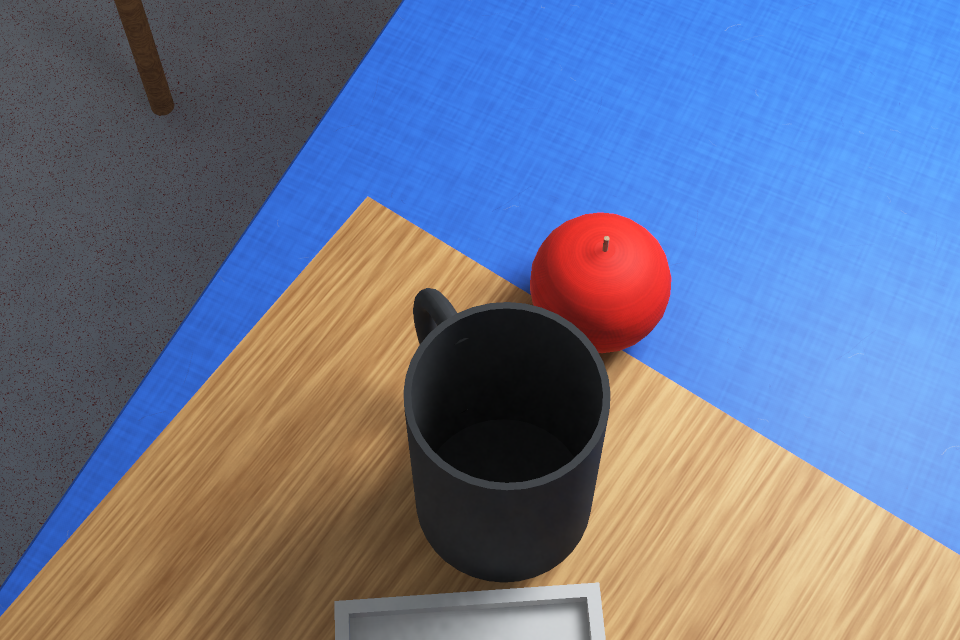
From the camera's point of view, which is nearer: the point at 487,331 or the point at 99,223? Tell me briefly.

That's the point at 487,331.

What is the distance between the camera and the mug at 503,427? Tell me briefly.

About 68.1 cm from the camera.

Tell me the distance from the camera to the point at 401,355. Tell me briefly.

70.4 cm from the camera.

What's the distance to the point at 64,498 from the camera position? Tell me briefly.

Roughly 67.0 cm from the viewpoint.

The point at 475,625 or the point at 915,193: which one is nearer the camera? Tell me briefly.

Going with the point at 475,625.

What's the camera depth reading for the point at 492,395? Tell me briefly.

65.9 cm, roughly.

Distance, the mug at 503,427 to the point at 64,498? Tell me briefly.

Approximately 20.7 cm.

